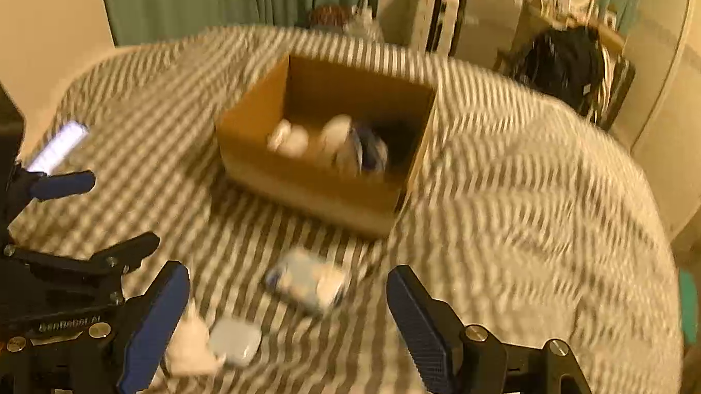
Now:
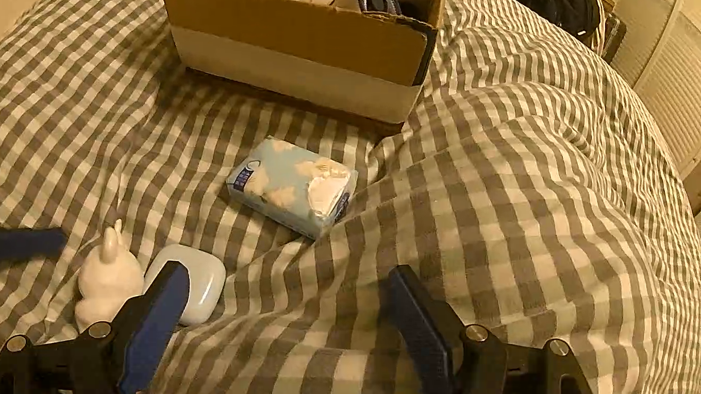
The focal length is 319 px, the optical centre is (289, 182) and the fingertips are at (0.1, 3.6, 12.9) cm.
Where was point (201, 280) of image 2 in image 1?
[246, 339]
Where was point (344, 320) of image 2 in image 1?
[331, 369]
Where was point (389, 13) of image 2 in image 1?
[376, 173]
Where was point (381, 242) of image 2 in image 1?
[356, 327]
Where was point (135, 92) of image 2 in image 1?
[195, 203]
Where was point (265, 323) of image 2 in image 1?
[290, 370]
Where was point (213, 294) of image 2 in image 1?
[254, 348]
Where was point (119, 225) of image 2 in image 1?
[193, 301]
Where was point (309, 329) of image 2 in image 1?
[312, 374]
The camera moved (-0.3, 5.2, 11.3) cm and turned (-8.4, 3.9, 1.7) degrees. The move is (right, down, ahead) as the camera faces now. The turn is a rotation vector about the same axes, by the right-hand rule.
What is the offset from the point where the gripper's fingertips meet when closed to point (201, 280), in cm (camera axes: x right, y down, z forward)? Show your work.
Match in image 1: (246, 339)
Lens distortion: significant, but it mostly cancels in the depth
Corrected for the turn = (246, 339) rotated by (8.4, -3.9, -1.7) degrees = (231, 287)
Parallax in x = 231 - 201 = 30 px
Pixels from centre = 231 - 289 = -58 px
Depth = (focal length * move right - pixels from centre * move ahead) / parallax = (319 * (-0.3) - (-58) * 11.3) / 30 = (-95.7 - (-655.4)) / 30 = 559.7 / 30 = 18.7 cm
Right of the camera ≈ -5.4 cm
Down from the camera ≈ 6.1 cm
Offset = (right, down, depth) - fingertips = (-5.4, 6.1, 18.7) - (0.1, 3.6, 12.9) = (-5.5, 2.5, 5.8) cm
Between the fingers? no
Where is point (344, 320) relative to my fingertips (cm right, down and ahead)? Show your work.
Match in image 1: (331, 369)
Lens distortion: too large to triangulate
Estimated depth ≈ 11.3 cm
Right of the camera ≈ 2.1 cm
Down from the camera ≈ 5.3 cm
Offset = (right, down, depth) - fingertips = (2.1, 5.3, 11.3) - (0.1, 3.6, 12.9) = (2.0, 1.7, -1.6) cm
Between the fingers? maybe
